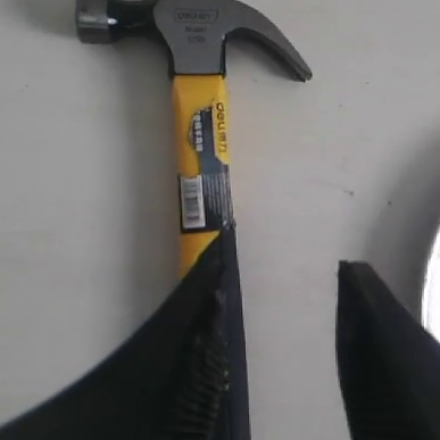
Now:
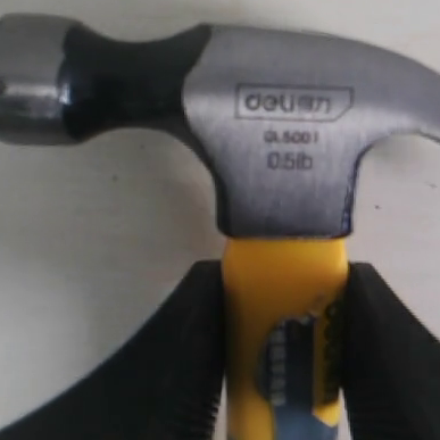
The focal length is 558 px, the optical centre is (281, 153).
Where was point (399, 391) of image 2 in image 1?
on the gripper
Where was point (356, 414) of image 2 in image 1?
on the gripper
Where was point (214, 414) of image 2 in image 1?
on the gripper
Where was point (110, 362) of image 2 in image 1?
on the gripper
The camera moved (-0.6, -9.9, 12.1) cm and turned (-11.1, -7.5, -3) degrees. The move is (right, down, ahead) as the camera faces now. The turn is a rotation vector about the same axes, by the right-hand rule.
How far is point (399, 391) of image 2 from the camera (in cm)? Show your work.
In image 1: it moves with the camera, so can't triangulate
Estimated depth ≈ 7.2 cm
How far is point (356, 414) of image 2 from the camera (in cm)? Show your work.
In image 1: it moves with the camera, so can't triangulate
Estimated depth ≈ 9.9 cm
